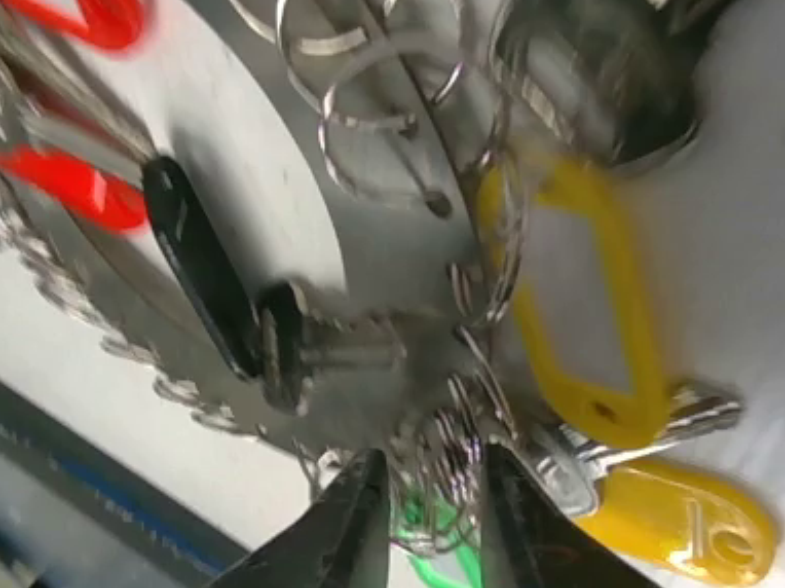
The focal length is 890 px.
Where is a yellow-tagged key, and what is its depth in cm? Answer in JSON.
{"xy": [685, 523], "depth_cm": 14.0}
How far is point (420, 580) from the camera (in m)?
0.237
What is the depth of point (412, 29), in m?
0.107
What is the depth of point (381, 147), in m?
0.120
